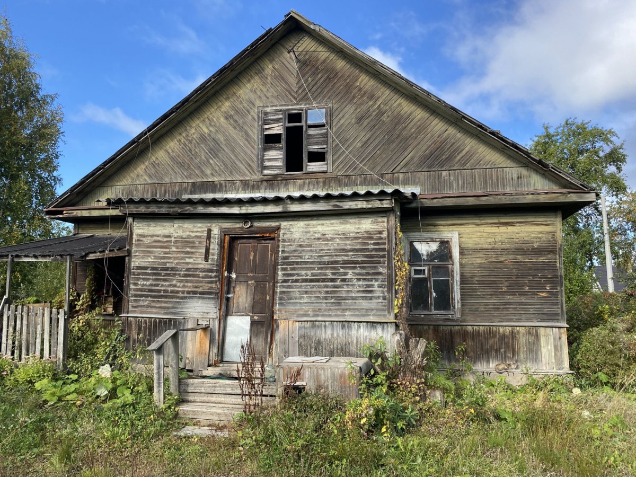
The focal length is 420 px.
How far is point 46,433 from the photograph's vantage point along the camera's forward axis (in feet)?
17.5

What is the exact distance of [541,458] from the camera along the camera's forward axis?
174 inches

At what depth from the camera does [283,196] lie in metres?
7.31

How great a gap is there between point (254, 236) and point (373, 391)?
3.67 meters

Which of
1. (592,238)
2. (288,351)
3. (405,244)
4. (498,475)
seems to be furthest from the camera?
(592,238)

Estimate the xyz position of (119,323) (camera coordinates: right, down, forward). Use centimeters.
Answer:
(-393, 167, 840)

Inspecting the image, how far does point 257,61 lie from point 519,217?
673cm

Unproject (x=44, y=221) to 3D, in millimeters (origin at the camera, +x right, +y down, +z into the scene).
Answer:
(-12342, -754, 19156)

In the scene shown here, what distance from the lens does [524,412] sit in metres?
5.29

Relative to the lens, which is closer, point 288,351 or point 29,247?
point 288,351

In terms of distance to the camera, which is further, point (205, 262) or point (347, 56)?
point (347, 56)

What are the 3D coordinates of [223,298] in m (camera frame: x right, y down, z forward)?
(-1.74, 1.09, 7.78)

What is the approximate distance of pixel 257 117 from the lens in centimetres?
973

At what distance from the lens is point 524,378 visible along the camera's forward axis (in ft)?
25.7

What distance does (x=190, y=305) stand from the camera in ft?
25.6

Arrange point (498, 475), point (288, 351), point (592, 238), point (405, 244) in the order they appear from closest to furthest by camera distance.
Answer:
point (498, 475) → point (288, 351) → point (405, 244) → point (592, 238)

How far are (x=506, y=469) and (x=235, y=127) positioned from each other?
27.3ft

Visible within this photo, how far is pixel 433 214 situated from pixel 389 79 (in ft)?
10.1

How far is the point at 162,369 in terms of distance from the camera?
6.09 meters

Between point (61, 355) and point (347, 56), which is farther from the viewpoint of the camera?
point (347, 56)

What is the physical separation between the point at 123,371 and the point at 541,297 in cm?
766

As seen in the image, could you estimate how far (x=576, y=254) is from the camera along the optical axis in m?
20.4

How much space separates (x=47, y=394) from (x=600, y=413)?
7.85 metres
